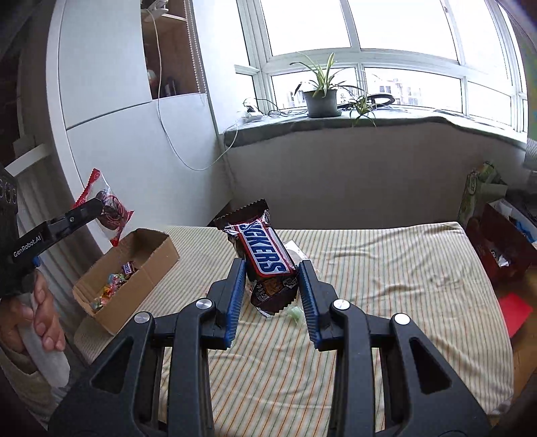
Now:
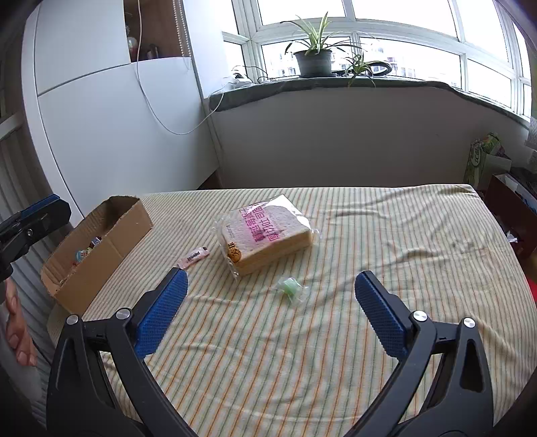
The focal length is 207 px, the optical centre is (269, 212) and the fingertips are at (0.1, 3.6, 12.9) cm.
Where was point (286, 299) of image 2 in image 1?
[293, 322]
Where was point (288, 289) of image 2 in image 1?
[294, 315]
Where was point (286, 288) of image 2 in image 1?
[293, 314]
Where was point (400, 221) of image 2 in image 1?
[387, 260]
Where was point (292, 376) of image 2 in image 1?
[296, 376]
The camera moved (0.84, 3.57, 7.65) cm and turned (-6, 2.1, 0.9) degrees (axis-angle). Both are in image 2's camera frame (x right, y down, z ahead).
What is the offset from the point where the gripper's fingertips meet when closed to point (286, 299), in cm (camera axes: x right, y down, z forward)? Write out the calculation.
Match in image 1: (293, 322)
Lens distortion: too large to triangulate
Estimated depth ≈ 20.5 cm
Right of the camera ≈ 1.8 cm
Down from the camera ≈ 9.2 cm
Offset = (right, down, depth) - fingertips = (1.8, 9.2, 20.5) - (0.1, 3.6, 12.9) = (1.7, 5.6, 7.6) cm
Is that point where the fingertips would close? no
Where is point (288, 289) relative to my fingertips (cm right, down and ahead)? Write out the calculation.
Match in image 1: (294, 315)
Lens distortion: small
Without the rotation = (294, 315) rotated by (6, -2.1, -0.9) degrees = (287, 289)
Disparity in x = 287 - 288 = -1 px, too small to triangulate
Estimated depth ≈ 20.5 cm
Right of the camera ≈ 2.0 cm
Down from the camera ≈ 8.1 cm
Offset = (right, down, depth) - fingertips = (2.0, 8.1, 20.5) - (0.1, 3.6, 12.9) = (1.9, 4.5, 7.6) cm
Is that point where the fingertips would close? no
